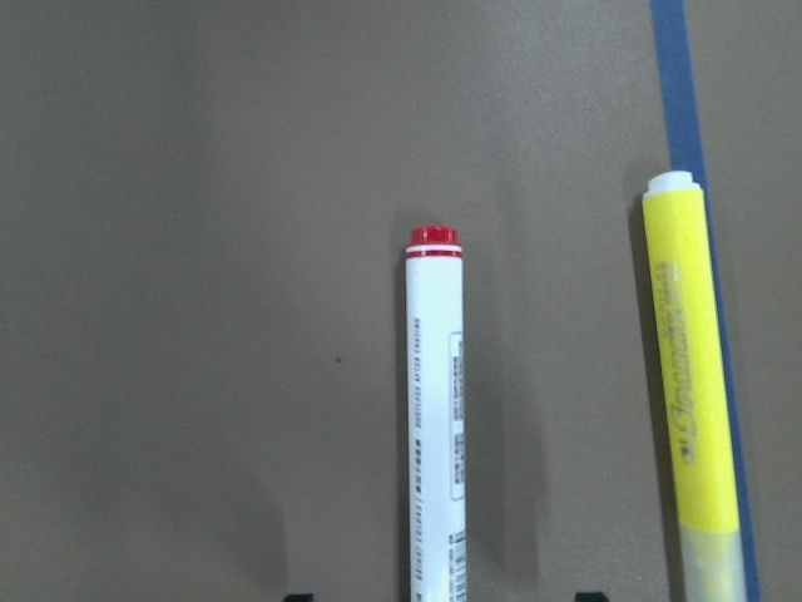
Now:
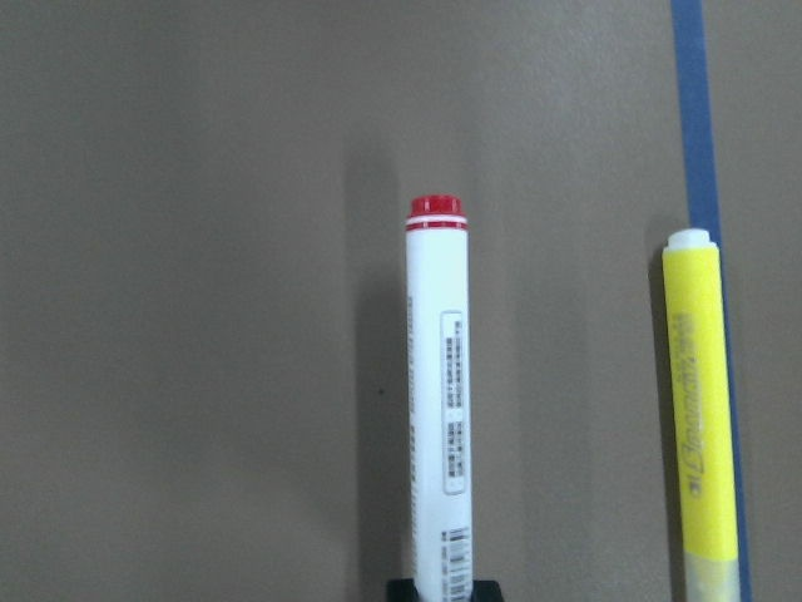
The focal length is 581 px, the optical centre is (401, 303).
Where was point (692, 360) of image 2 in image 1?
[678, 312]
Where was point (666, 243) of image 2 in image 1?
[646, 189]
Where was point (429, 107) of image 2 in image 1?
[384, 52]
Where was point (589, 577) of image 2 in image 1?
[576, 557]
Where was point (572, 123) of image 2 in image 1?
[539, 64]
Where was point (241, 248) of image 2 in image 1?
[186, 211]
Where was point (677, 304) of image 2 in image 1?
[660, 252]
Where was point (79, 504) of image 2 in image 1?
[18, 493]
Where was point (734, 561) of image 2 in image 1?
[735, 533]
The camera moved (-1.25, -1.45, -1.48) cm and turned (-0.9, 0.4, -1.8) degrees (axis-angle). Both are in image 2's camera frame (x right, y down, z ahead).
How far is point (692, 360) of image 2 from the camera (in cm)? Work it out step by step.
In image 1: (678, 312)
Lens distortion: small
Without the rotation = (678, 312) rotated by (0.9, -0.4, 1.8) degrees = (673, 311)
Disparity in y = 311 - 360 = -49 px
Pixels from centre = 311 - 303 = 8 px
Depth = (focal length * move down - pixels from centre * move ahead) / disparity = (581 * (-1.45) - 8 * (-1.48)) / (-49) = (-842.45 - (-11.84)) / (-49) = -830.61 / (-49) = 17.0 cm
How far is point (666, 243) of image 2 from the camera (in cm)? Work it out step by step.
In image 1: (646, 189)
Lens distortion: small
Without the rotation = (646, 189) rotated by (0.9, -0.4, 1.8) degrees = (646, 188)
Disparity in y = 188 - 243 = -55 px
Pixels from centre = 188 - 303 = -115 px
Depth = (focal length * move down - pixels from centre * move ahead) / disparity = (581 * (-1.45) - (-115) * (-1.48)) / (-55) = (-842.45 - 170.2) / (-55) = -1012.65 / (-55) = 18.4 cm
